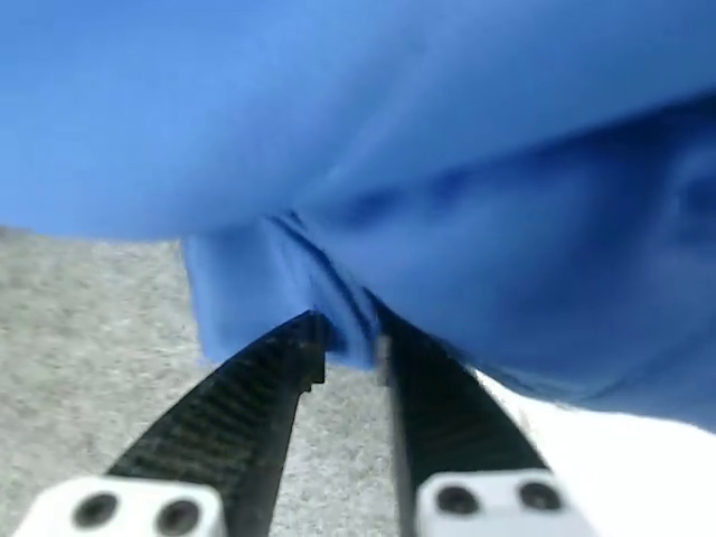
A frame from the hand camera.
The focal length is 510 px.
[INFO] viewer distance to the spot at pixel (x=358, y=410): 14.4 cm
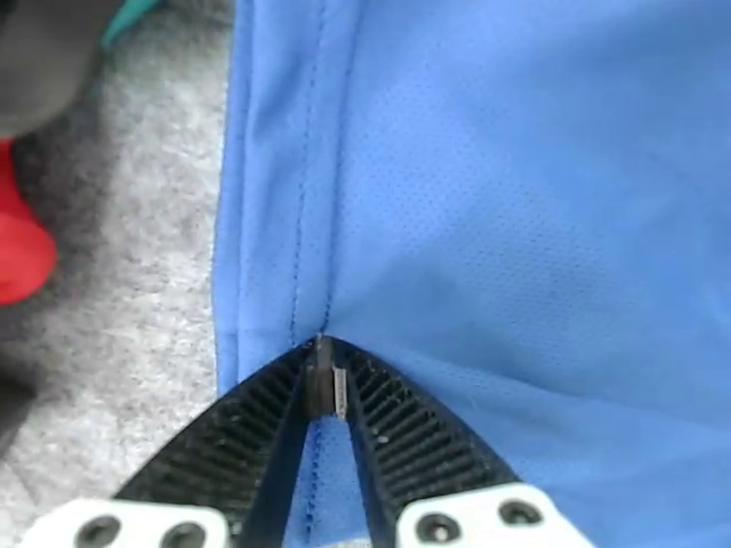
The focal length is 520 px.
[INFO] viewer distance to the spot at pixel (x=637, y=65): 10.1 cm
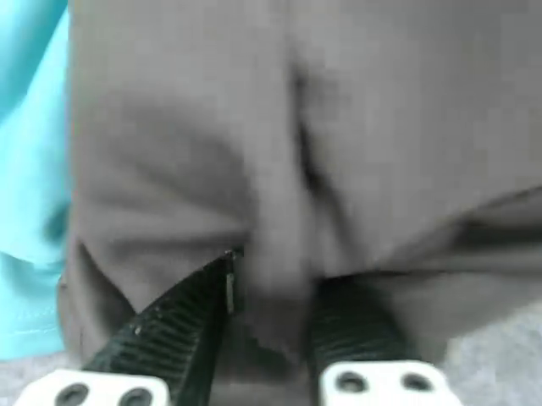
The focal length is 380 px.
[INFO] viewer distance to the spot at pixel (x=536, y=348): 15.2 cm
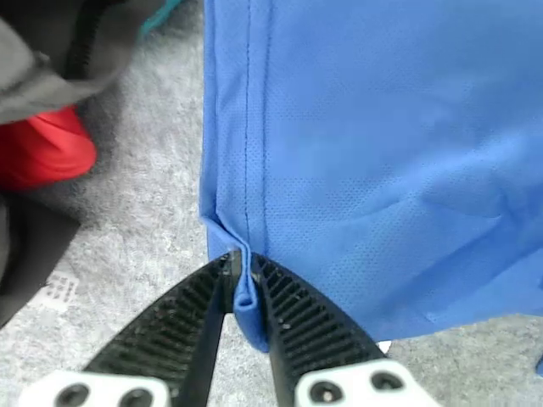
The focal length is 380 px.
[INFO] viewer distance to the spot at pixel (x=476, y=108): 15.1 cm
